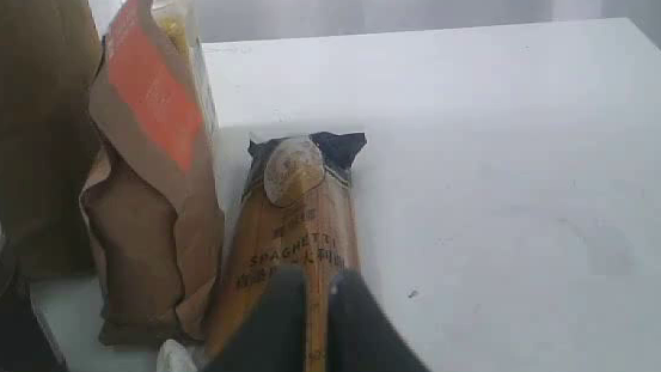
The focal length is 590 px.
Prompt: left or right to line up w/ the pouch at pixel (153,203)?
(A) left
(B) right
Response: (A) left

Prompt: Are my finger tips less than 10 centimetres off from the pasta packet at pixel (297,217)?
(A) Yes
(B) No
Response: (B) No

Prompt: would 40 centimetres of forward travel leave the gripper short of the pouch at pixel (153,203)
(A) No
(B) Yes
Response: (A) No

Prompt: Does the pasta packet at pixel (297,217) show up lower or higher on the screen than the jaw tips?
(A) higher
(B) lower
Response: (A) higher

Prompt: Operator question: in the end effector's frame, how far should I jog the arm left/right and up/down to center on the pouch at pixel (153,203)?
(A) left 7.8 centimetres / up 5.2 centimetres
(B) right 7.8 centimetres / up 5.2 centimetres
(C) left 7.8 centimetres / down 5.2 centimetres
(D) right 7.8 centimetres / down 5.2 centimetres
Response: (C) left 7.8 centimetres / down 5.2 centimetres

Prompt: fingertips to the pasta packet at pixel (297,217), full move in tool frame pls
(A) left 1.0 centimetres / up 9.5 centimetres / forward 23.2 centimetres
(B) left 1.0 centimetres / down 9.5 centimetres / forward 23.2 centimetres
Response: (B) left 1.0 centimetres / down 9.5 centimetres / forward 23.2 centimetres

